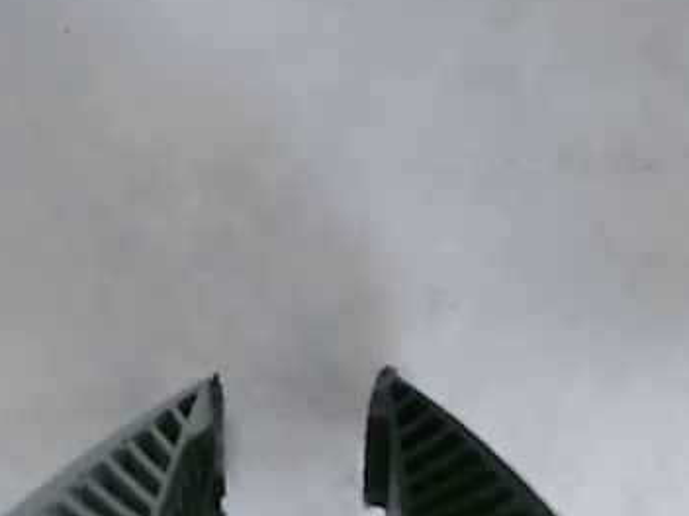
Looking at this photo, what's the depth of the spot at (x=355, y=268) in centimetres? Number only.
13.5
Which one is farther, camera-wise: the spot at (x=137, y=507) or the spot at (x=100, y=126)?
spot at (x=100, y=126)
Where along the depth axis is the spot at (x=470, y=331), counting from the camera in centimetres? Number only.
13.5
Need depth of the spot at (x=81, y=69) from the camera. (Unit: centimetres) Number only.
13.4
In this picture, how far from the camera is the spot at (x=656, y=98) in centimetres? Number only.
13.2
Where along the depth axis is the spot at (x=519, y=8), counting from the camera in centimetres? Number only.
13.2
